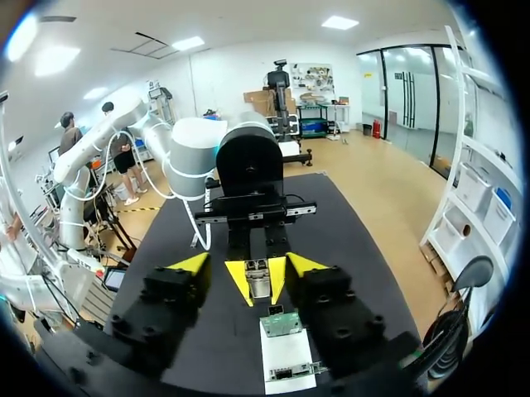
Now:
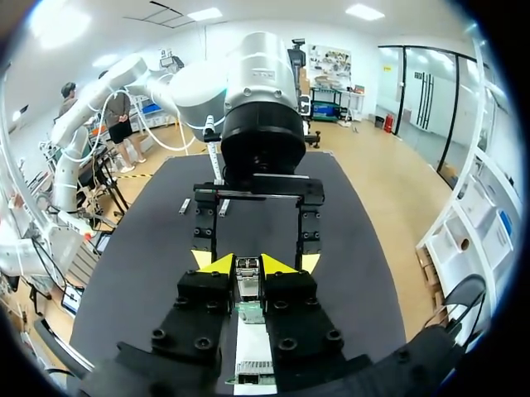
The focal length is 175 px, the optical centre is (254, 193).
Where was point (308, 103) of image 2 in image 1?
[296, 122]
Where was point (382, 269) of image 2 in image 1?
[383, 271]
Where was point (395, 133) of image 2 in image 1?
[384, 137]
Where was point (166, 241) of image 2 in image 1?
hidden
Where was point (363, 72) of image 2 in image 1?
[345, 83]
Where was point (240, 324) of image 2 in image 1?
[264, 337]
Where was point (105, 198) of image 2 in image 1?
[107, 233]
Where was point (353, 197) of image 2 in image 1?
[349, 211]
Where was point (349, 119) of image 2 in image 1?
[338, 132]
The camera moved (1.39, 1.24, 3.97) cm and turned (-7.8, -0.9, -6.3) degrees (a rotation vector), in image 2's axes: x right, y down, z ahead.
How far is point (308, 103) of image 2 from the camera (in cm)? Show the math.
In image 1: (296, 122)
Lens distortion: too large to triangulate
Estimated depth ≈ 278.7 cm
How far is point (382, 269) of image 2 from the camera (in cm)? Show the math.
In image 1: (383, 271)
Lens distortion: too large to triangulate
Estimated depth ≈ 25.5 cm
